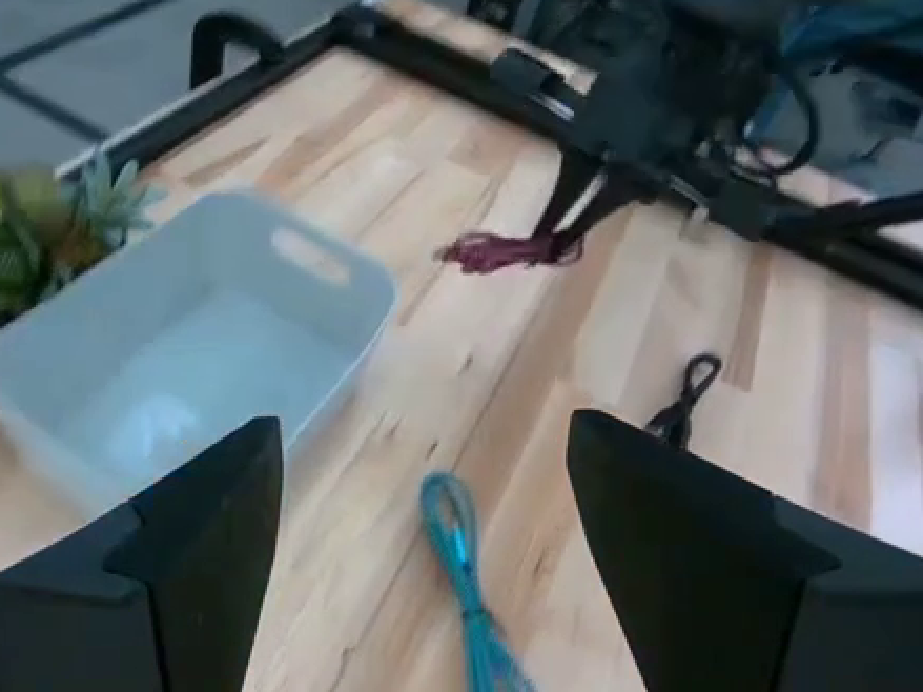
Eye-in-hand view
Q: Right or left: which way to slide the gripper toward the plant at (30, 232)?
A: Left
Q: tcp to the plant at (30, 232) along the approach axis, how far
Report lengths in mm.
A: 239 mm
